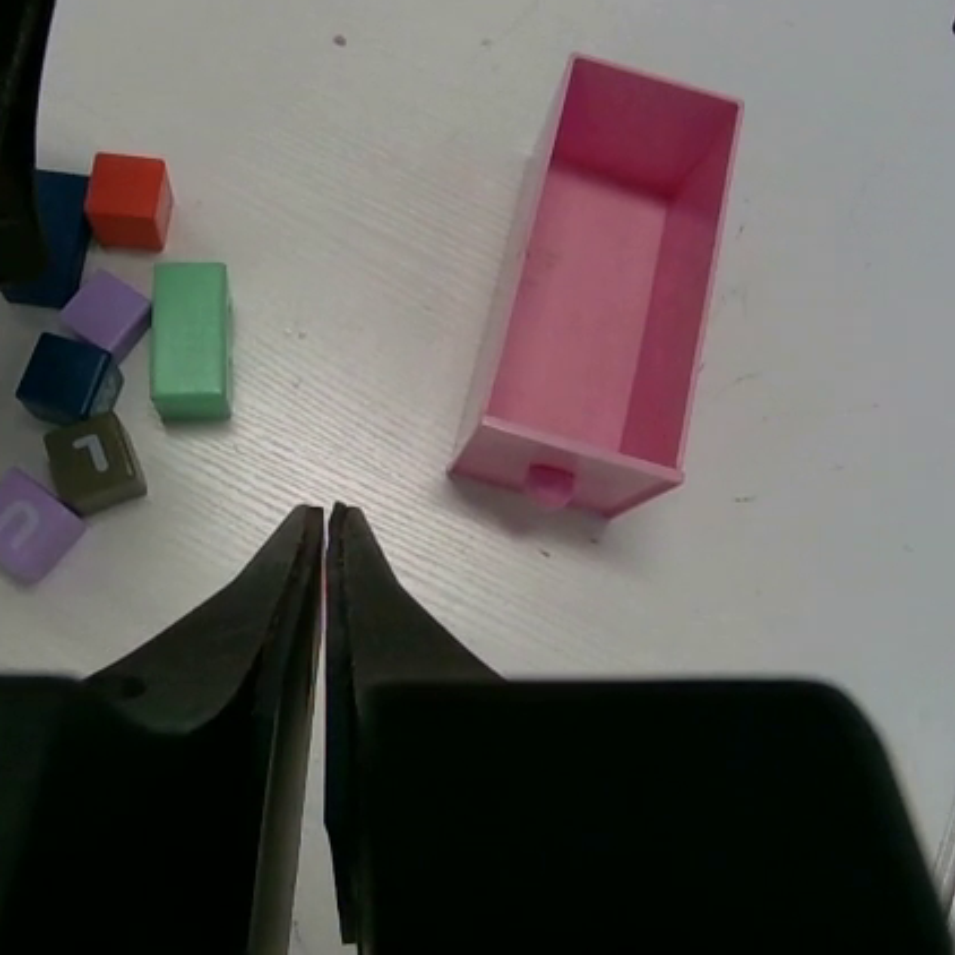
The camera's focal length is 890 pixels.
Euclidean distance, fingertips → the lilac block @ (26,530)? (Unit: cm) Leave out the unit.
21.6
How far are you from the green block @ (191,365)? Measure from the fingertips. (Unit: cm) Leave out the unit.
21.5
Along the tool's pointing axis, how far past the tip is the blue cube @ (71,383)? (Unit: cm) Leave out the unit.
15.0
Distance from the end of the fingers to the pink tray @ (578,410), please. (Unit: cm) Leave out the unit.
26.1
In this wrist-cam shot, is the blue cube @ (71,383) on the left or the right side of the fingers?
left
